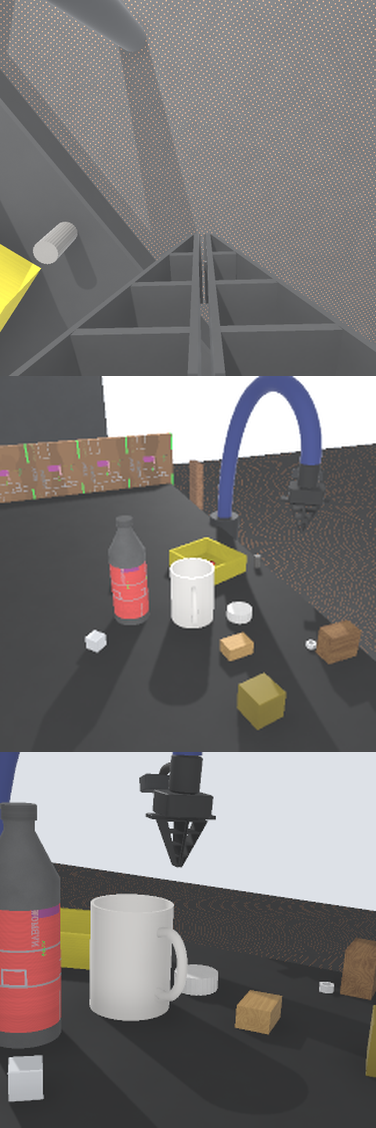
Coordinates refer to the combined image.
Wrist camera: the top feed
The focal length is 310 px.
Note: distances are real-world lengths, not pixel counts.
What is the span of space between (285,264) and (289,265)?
17mm

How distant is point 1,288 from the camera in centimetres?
19.4

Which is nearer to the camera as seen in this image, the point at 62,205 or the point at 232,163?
the point at 62,205

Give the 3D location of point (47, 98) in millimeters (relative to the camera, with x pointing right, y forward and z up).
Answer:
(-472, 1047, 301)

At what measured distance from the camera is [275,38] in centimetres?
96.2

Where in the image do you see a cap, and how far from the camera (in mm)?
(55, 243), 189 mm

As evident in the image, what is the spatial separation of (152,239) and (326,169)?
0.679 metres

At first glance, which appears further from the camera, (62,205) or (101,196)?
(101,196)

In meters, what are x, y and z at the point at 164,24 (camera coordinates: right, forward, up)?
(-0.074, 0.967, 0.510)

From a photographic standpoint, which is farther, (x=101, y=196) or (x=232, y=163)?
(x=232, y=163)

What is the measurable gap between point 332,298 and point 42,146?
4.254ft

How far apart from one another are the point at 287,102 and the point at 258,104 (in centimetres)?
9.5

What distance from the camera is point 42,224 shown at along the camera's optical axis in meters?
0.217

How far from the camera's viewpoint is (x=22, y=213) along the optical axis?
21.5 cm

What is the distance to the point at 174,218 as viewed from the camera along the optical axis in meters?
1.148

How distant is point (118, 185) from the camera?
1.123 metres

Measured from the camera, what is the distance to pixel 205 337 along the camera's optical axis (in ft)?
0.818

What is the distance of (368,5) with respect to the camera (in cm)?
92.5
